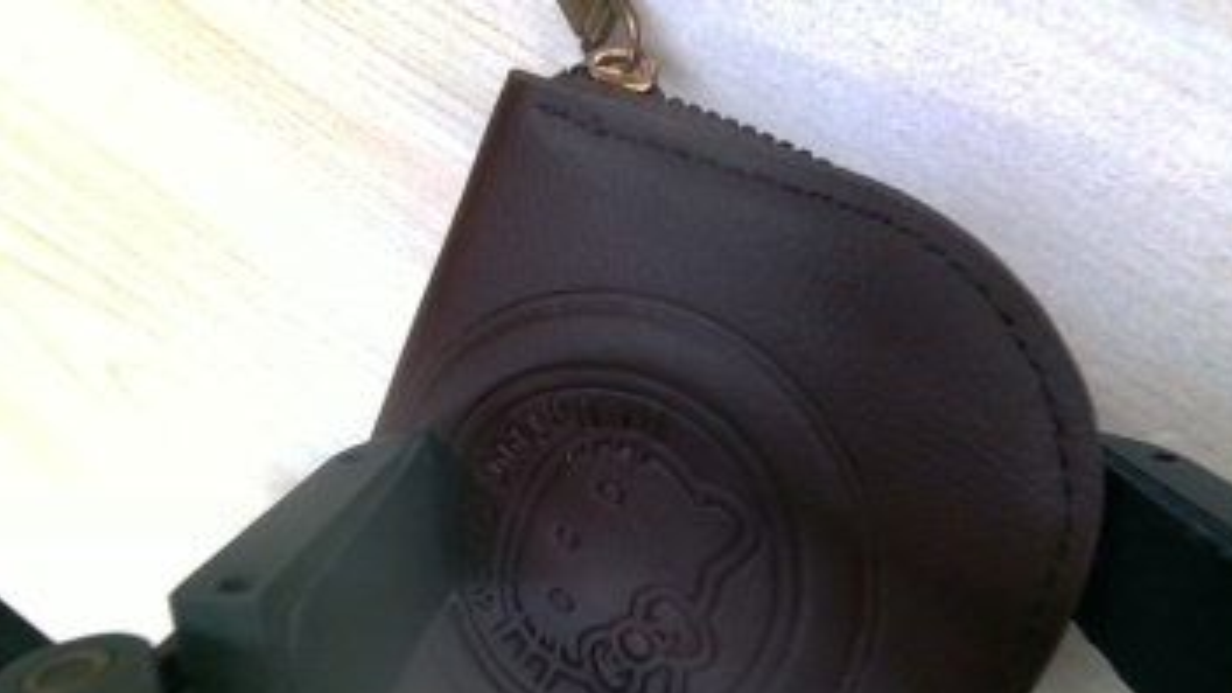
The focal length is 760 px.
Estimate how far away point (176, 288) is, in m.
0.136
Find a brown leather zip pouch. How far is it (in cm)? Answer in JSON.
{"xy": [736, 376], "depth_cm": 8.2}
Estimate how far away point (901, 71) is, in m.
0.094
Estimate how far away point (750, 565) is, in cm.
8.7
